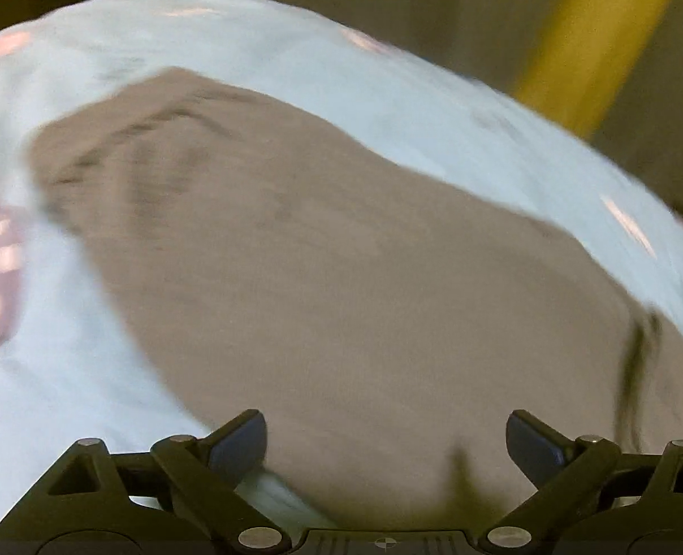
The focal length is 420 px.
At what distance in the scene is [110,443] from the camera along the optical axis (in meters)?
0.150

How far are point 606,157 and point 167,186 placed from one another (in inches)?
49.64

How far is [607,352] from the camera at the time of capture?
0.247 meters

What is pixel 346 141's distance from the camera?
0.321 m

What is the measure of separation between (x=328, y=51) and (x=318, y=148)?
8.22 inches

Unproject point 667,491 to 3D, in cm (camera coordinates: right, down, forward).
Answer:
(6.1, 4.0, 5.5)

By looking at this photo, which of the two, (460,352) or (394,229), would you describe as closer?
(460,352)

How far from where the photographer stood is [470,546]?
0.055 m

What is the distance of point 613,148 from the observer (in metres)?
1.046

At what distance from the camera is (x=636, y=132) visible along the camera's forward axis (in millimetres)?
981

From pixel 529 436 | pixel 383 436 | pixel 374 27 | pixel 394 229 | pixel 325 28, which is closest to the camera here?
pixel 529 436

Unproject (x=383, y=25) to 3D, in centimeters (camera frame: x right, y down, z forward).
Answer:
(10.3, -75.0, 109.9)

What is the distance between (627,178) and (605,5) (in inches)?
27.25

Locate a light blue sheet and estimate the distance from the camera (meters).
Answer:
(440, 126), 0.386 meters

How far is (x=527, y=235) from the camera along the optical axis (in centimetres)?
31.0

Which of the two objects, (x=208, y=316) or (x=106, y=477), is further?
(x=208, y=316)

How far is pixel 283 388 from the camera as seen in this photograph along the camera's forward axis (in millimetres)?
188

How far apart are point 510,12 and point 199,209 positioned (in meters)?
1.092
